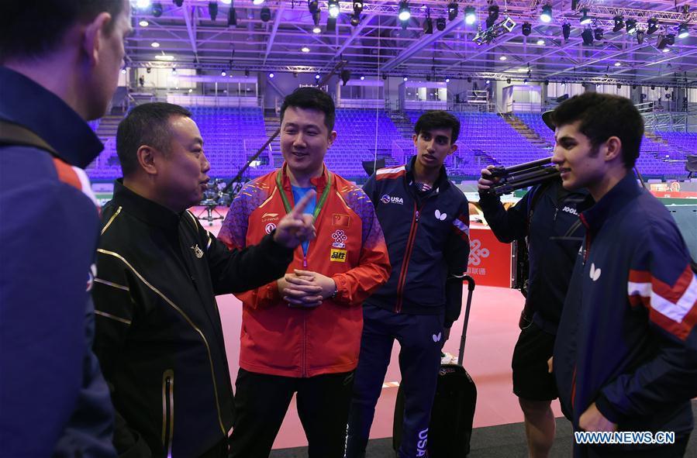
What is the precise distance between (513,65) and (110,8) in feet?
70.7

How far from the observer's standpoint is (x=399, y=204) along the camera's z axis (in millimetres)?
2572

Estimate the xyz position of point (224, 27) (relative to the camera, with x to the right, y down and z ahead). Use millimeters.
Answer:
(-4155, -6752, 16672)

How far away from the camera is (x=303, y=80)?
2138 cm

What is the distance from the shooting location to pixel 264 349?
1.79 metres

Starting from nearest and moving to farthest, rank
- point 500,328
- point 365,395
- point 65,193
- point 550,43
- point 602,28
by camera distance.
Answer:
point 65,193, point 365,395, point 500,328, point 602,28, point 550,43

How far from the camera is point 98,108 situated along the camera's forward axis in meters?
0.75

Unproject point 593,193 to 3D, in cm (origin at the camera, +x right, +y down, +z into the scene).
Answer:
(79, -11, 160)

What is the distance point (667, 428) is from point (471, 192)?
10.8 m

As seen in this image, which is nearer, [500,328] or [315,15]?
[500,328]

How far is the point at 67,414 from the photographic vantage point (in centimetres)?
56

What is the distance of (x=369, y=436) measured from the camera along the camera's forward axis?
2830 mm

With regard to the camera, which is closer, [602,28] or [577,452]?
[577,452]

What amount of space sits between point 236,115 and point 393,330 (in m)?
19.6

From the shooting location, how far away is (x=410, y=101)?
72.4 ft

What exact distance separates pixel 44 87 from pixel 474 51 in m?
19.5

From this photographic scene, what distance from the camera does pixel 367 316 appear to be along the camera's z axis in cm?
248

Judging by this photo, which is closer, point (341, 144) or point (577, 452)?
point (577, 452)

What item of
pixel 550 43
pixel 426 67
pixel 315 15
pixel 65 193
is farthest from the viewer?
pixel 426 67

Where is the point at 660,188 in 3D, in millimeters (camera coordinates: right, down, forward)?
(8845, -1144, 14125)

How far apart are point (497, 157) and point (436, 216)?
19.1 meters

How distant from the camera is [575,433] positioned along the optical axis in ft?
4.93

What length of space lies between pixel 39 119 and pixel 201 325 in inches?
30.7
